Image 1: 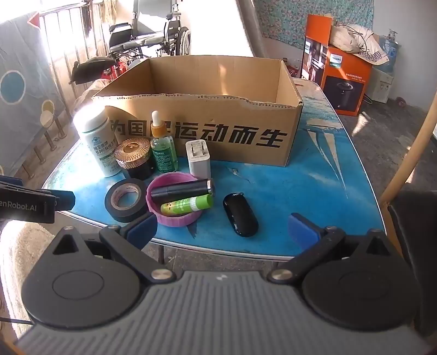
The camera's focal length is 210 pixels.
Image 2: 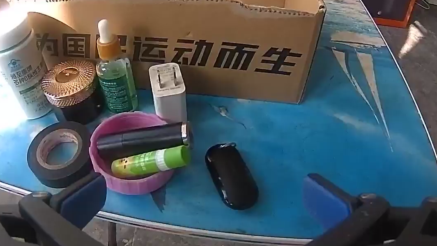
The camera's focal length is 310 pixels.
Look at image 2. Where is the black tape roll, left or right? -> Left
